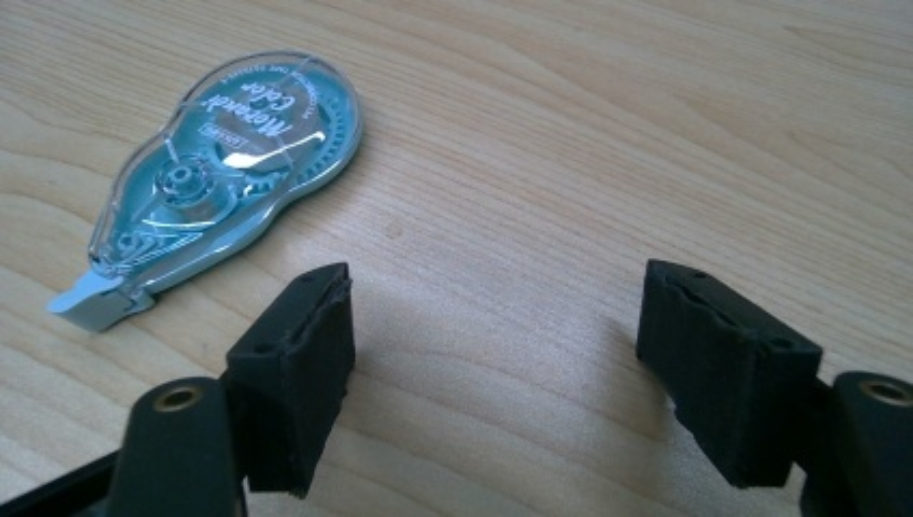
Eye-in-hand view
**Question:** Longest visible extent of the correction tape (metres)? A rough figure will do. Format: JSON
**Answer:** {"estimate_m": 0.08}

**Question:** What's the camera depth reading for the correction tape (metres)? A rough figure will do. Format: JSON
**Answer:** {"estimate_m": 0.12}

